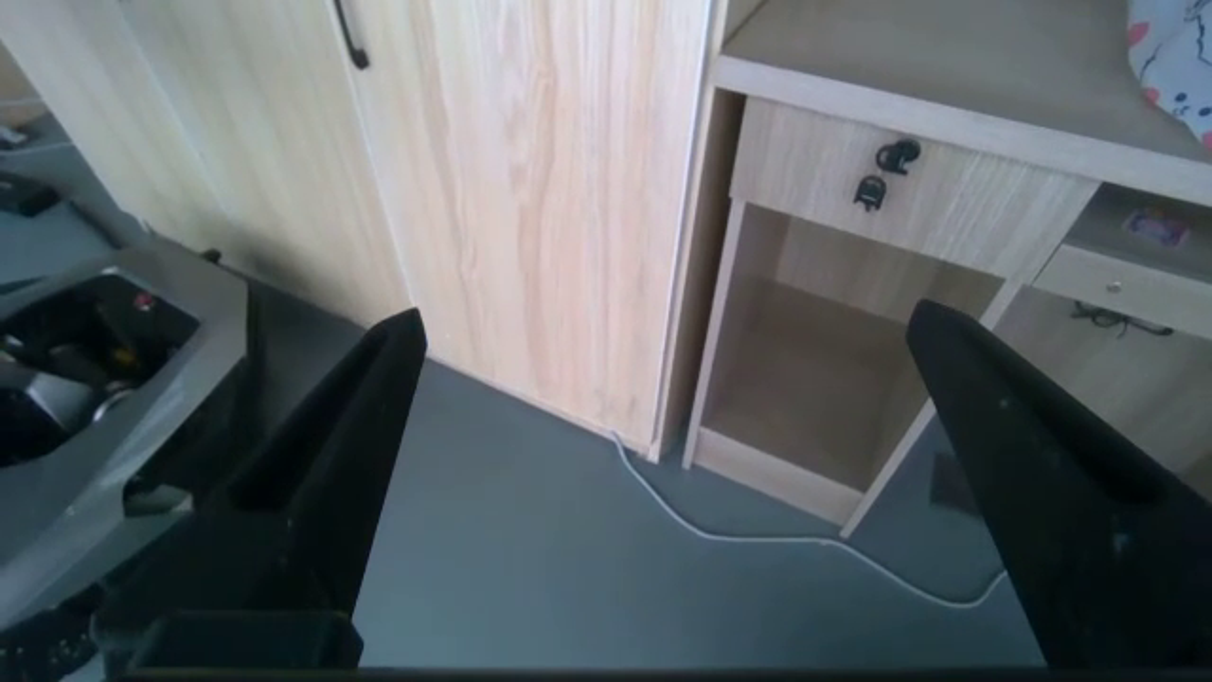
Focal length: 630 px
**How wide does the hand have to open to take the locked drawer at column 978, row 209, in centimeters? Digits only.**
9.7

